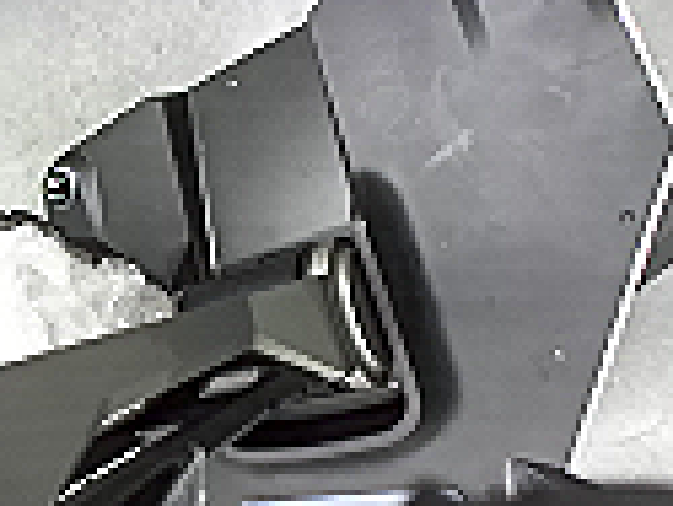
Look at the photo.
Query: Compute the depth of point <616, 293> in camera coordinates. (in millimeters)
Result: 361mm
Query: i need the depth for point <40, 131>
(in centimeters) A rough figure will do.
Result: 96cm
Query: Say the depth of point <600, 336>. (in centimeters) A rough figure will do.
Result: 36cm
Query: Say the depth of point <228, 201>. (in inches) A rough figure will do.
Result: 21in
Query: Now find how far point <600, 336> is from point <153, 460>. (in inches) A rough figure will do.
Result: 12in
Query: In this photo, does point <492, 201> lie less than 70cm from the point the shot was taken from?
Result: Yes
